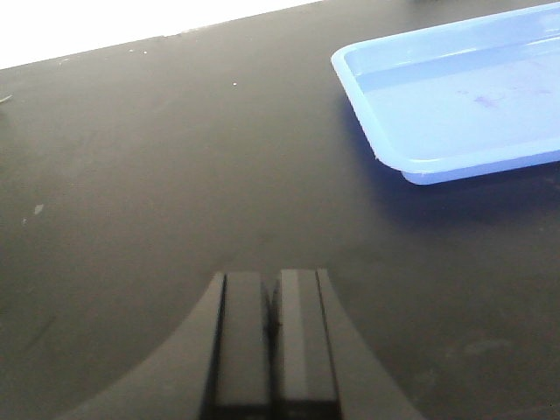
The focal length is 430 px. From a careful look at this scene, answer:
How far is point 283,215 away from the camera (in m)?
0.326

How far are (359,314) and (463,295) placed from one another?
0.059 meters

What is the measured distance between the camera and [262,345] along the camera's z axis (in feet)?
0.280

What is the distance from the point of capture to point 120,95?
1.909 ft

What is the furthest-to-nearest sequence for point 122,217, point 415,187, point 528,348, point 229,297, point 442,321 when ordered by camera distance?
point 122,217, point 415,187, point 442,321, point 528,348, point 229,297

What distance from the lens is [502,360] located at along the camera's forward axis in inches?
8.33

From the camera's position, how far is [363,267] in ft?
0.893

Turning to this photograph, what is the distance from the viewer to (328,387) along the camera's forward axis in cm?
7.3

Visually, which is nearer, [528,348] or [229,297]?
[229,297]

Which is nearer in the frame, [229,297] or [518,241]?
[229,297]

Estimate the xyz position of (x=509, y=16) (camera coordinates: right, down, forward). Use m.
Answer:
(0.258, -0.191, 0.467)

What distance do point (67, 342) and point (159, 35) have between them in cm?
62.9

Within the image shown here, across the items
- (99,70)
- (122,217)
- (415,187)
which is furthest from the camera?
(99,70)

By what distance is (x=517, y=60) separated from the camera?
1.455 feet

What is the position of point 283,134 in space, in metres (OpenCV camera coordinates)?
(0.011, -0.057, 0.420)

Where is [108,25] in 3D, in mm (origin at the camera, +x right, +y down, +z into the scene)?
(-289, -296, 764)

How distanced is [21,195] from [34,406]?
9.71 inches

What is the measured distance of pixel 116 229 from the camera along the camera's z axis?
0.351 meters

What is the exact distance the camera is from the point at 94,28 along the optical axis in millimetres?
765

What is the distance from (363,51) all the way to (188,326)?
0.446 meters

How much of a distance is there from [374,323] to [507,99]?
267mm

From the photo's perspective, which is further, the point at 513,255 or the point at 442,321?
the point at 513,255

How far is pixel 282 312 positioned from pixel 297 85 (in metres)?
0.436
